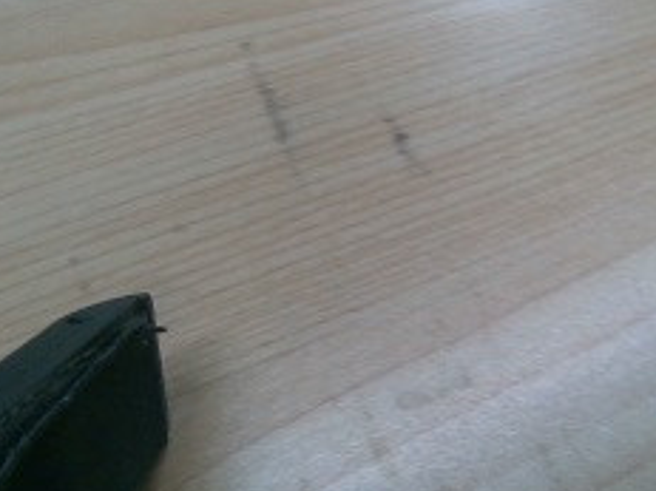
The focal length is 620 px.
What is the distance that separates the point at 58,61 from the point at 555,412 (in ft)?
0.408

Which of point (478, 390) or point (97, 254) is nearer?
point (478, 390)

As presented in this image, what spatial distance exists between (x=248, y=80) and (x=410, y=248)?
0.052 metres

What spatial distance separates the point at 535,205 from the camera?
11.1cm

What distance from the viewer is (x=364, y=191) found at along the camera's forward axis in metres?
0.116

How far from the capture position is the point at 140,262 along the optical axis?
0.374 ft

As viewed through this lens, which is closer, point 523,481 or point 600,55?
point 523,481

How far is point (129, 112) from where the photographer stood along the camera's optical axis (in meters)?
0.132

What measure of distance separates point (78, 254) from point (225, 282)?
0.028m

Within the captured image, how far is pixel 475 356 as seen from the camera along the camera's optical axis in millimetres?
98

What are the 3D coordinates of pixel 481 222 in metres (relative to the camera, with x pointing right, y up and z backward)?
(0.028, 0.004, -0.110)

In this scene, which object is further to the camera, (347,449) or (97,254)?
(97,254)

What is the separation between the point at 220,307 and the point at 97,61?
6.8 cm

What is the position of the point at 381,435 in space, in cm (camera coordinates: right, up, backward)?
(0.8, -2.9, -9.3)

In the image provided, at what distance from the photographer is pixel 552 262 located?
10.4cm

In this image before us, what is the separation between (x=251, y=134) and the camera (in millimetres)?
126

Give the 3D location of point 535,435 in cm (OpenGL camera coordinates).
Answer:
(3.2, -2.9, -9.1)

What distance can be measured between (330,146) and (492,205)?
3.4 centimetres

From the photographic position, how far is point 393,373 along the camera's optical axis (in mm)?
98

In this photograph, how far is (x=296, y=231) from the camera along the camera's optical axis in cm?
11.4

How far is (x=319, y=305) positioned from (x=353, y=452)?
0.026 meters
